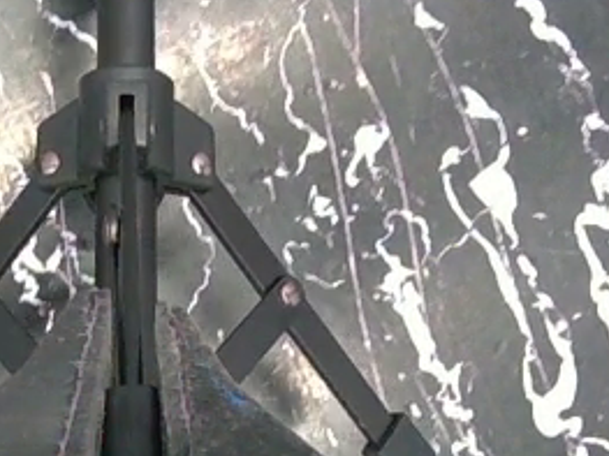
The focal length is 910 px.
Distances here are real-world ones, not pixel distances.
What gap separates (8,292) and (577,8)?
218 mm

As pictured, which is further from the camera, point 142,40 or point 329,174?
point 329,174

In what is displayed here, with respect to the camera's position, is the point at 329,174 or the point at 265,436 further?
the point at 329,174

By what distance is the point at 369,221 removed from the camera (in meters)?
0.304

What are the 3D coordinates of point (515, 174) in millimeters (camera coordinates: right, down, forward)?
(70, -18, 324)

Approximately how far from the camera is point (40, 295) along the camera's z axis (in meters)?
0.265

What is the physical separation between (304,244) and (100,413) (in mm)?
180

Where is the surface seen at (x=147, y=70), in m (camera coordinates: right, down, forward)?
(-0.036, -0.036, 0.202)

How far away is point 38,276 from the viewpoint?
10.42 inches

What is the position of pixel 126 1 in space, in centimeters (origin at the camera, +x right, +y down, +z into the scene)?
(-4.2, -5.4, 21.0)

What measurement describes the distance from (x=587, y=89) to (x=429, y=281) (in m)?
0.090

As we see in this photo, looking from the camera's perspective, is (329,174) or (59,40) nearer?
(59,40)

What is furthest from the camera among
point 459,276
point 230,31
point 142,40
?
point 459,276

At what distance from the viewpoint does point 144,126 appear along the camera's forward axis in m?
0.195

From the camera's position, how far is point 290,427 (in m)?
0.292

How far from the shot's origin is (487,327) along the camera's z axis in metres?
0.318

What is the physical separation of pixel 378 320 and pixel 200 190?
0.105 meters

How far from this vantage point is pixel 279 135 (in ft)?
0.963

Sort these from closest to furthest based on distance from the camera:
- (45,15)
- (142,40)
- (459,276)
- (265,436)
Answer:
(265,436) → (142,40) → (45,15) → (459,276)

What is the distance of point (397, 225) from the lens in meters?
0.307

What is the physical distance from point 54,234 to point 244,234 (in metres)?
0.068

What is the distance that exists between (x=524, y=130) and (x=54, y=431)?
0.262m

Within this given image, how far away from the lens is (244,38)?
29.0 cm
